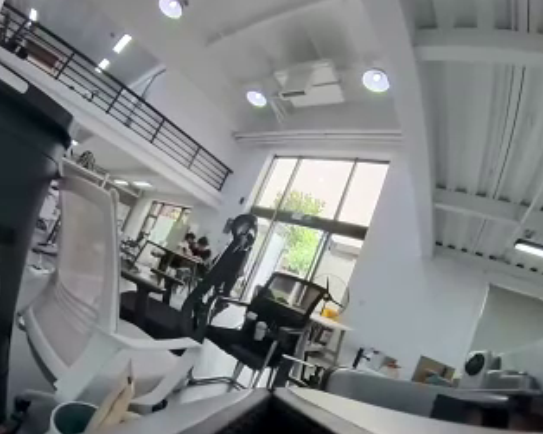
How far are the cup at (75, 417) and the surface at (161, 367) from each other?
1.6 feet
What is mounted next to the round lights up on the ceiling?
A white rectangular unit is mounted on the ceiling next to the round lights.
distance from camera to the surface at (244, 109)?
20.9 feet
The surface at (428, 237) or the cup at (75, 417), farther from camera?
The surface at (428, 237)
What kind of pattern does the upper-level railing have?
The railing has dark parallel bars running lengthwise between upright posts.
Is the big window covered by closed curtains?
No, the big window is uncovered and lets in daylight.
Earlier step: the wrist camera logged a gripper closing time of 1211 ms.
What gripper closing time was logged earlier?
1211 ms
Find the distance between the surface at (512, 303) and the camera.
9.5 feet
